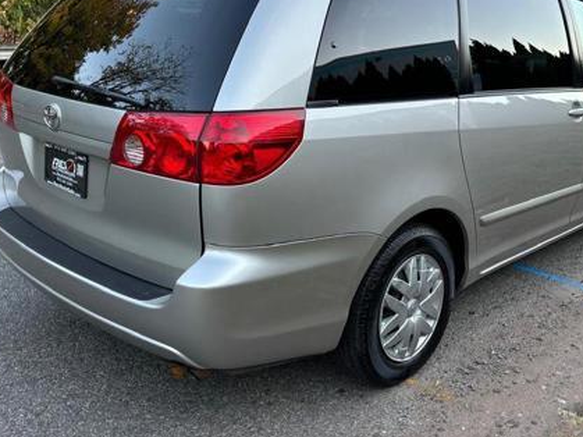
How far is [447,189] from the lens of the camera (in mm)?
3014

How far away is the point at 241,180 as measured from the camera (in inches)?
92.9

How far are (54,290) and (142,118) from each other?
0.84m

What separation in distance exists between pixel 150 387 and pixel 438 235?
4.54ft

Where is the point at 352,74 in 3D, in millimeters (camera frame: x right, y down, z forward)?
(231, -543, 2666)

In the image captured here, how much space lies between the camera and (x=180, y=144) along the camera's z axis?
2.38 meters

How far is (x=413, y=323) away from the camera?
3.11 meters

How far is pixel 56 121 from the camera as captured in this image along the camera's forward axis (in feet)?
9.12

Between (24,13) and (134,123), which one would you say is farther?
(24,13)

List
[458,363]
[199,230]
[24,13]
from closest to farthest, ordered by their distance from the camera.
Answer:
1. [199,230]
2. [458,363]
3. [24,13]

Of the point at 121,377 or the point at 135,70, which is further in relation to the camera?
the point at 121,377

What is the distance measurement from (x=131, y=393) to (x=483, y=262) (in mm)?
1727

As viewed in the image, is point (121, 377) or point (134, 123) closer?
point (134, 123)

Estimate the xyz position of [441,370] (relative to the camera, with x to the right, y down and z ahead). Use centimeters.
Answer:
(69, 70, 330)

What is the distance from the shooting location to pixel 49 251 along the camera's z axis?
9.54 feet

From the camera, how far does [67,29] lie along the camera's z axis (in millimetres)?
3080

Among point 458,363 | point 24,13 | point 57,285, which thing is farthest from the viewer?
point 24,13

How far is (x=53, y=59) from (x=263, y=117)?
1.14m

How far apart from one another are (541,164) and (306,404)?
1.73 metres

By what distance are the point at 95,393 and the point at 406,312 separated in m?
1.33

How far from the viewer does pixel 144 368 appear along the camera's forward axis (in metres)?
3.23

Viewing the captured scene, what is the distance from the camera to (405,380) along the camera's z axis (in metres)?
3.19

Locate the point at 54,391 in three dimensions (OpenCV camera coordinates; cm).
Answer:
(-96, 71, 304)
